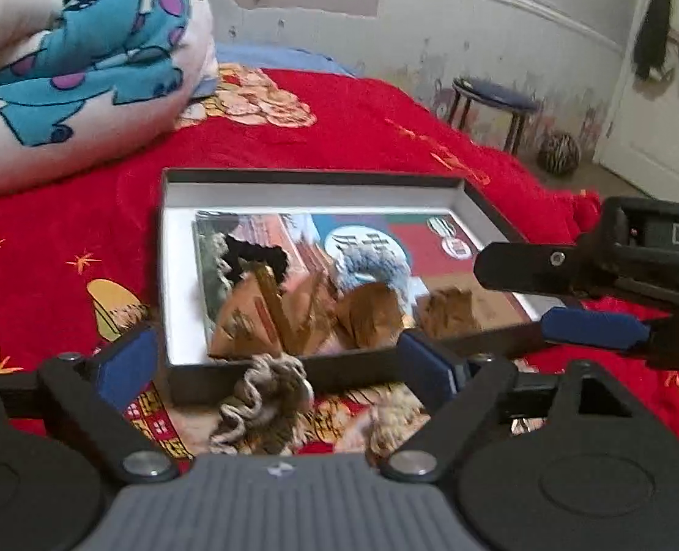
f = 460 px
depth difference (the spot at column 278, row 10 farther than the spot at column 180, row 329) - 89 cm
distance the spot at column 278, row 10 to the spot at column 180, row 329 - 122 cm
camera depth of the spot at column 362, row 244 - 41 cm
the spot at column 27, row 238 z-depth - 31 cm
